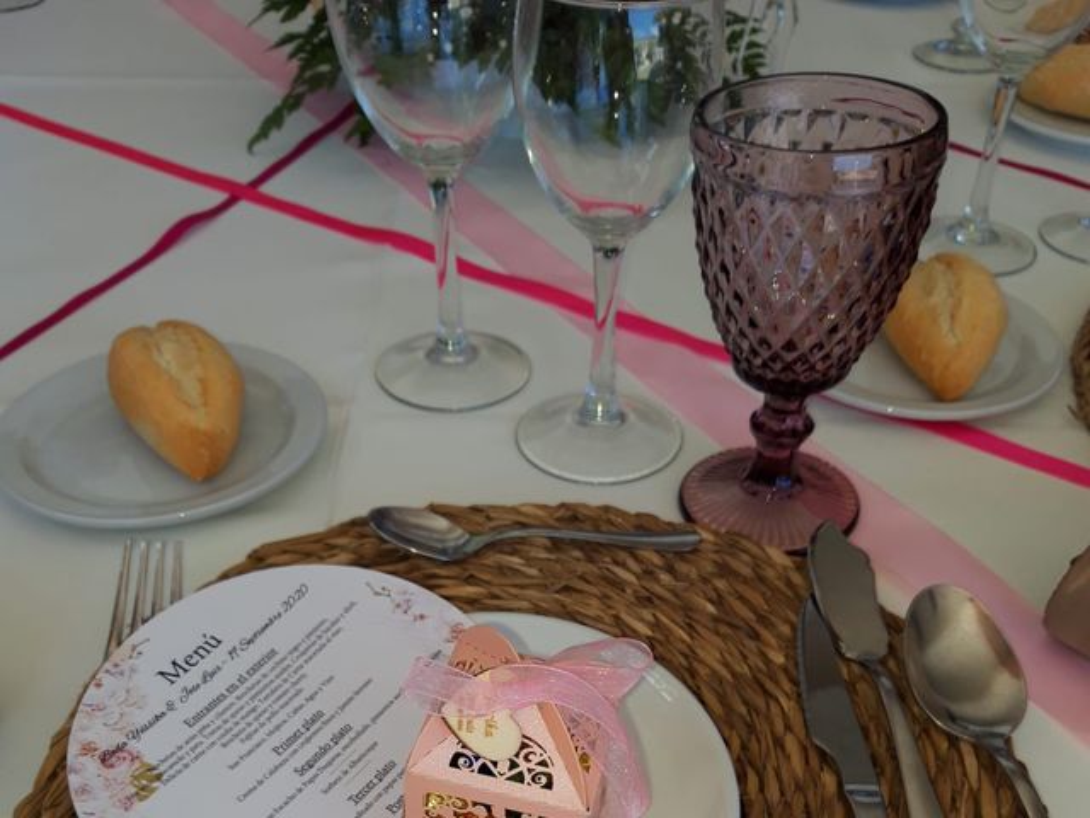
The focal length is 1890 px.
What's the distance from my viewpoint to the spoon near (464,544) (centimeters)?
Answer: Roughly 75.6 centimetres.
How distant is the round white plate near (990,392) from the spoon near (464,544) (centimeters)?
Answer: Roughly 28.0 centimetres.
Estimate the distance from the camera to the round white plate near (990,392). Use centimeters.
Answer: Roughly 88.6 centimetres.
